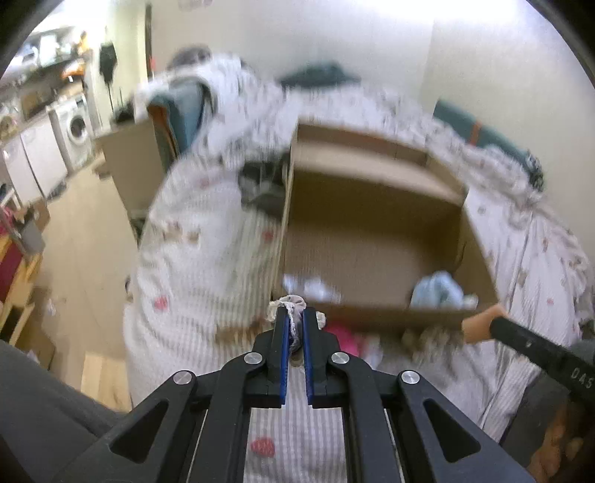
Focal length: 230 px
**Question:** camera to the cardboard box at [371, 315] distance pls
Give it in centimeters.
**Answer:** About 21.1 cm

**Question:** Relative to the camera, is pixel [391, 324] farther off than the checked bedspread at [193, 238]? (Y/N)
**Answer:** N

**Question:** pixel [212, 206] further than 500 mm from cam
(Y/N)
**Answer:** N

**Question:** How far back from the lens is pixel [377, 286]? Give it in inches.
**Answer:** About 12.3 in

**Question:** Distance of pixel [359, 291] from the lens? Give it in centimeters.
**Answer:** About 30.5 cm

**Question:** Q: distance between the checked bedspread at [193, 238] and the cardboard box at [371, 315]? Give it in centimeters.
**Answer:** About 29.2 cm

